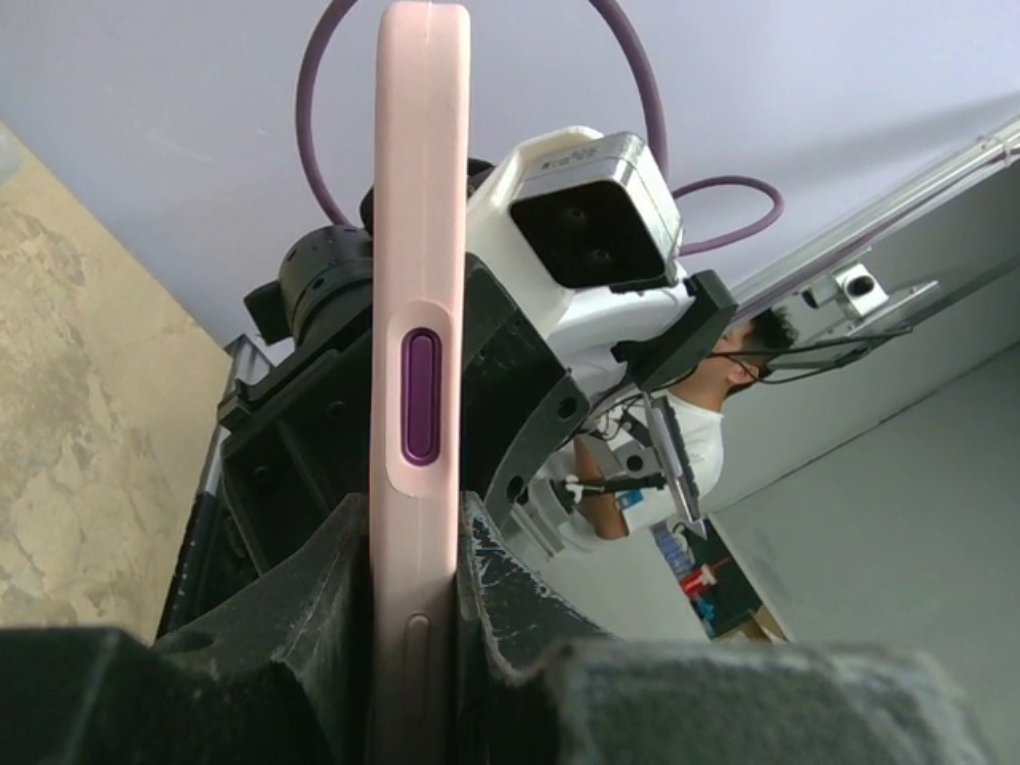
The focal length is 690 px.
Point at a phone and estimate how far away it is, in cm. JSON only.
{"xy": [419, 708], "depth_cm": 9.5}
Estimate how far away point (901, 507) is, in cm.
296.1
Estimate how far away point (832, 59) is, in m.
0.69
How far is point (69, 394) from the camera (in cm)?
48.2
